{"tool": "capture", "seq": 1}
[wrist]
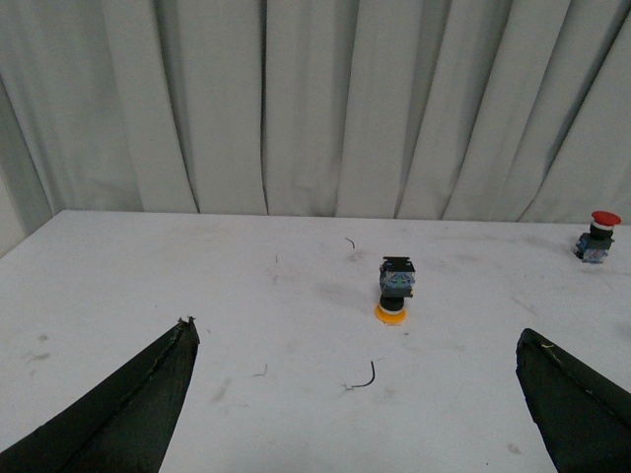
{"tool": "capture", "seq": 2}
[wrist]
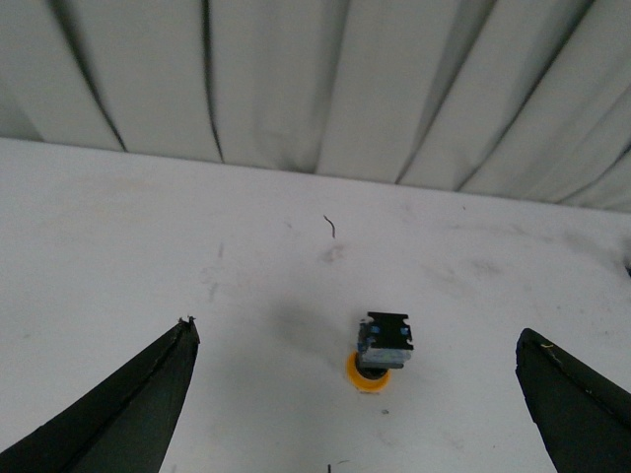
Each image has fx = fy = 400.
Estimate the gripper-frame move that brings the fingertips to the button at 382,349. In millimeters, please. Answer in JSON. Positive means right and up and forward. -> {"right_mm": 38, "up_mm": -135, "forward_mm": 125}
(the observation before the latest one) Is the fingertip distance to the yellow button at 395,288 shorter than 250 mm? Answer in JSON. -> {"estimate": false}
